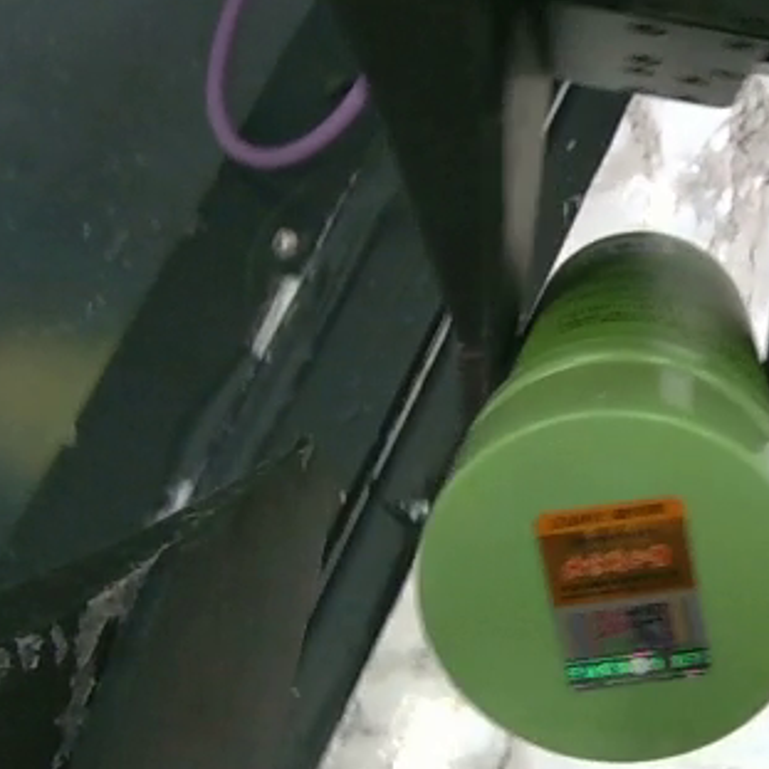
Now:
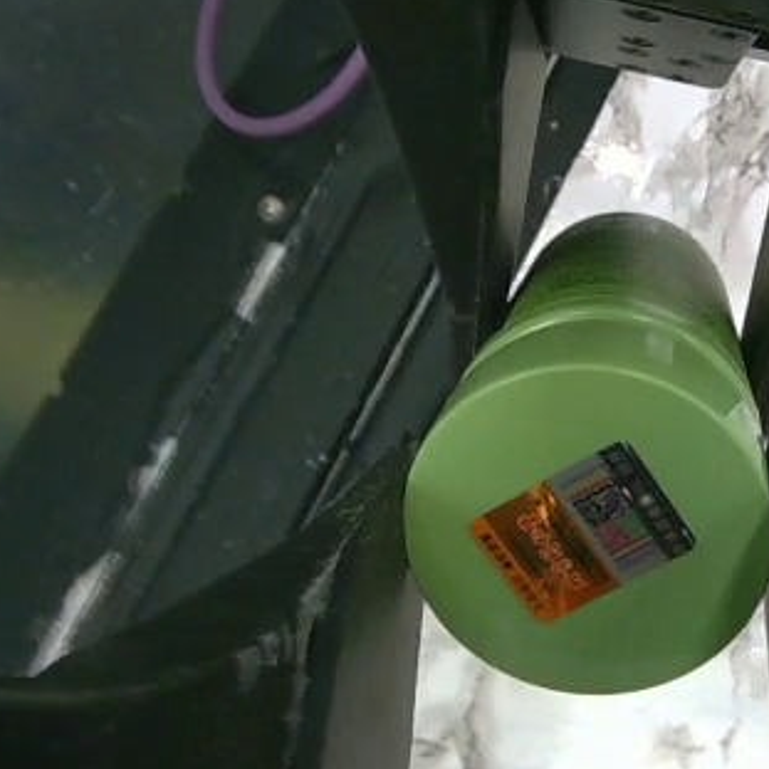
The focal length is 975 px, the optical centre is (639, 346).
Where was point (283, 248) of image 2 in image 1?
[298, 282]
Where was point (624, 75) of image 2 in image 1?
[641, 89]
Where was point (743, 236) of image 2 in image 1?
out of view
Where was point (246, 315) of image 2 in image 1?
[261, 352]
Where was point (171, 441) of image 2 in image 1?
[187, 484]
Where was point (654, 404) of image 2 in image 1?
moved
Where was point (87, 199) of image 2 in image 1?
[101, 243]
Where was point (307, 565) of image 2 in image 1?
on the gripper
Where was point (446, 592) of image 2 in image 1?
on the gripper
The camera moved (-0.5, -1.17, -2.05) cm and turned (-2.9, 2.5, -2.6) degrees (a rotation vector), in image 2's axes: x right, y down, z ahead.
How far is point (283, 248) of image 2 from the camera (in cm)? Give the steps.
Match in image 1: (298, 282)
Lens distortion: small
With the camera's turn undone = (298, 282) rotated by (2.9, -2.5, 2.6) degrees = (252, 214)
Shift in y = 214 - 248 = -34 px
Pixels from centre = 214 - 346 = -132 px
Depth = (focal length · move down - pixels from centre · move ahead) / shift = (975 · (-1.17) - (-132) · (-2.05)) / (-34) = (-1140.75 - 270.6) / (-34) = -1411.35 / (-34) = 41.5 cm
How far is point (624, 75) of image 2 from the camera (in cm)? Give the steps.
Match in image 1: (641, 89)
Lens distortion: small
With the camera's turn undone = (641, 89) rotated by (2.9, -2.5, 2.6) degrees = (611, 35)
Shift in y = 35 - 75 = -40 px
Pixels from centre = 35 - 346 = -311 px
Depth = (focal length · move down - pixels from centre · move ahead) / shift = (975 · (-1.17) - (-311) · (-2.05)) / (-40) = (-1140.75 - 637.55) / (-40) = -1778.3 / (-40) = 44.5 cm
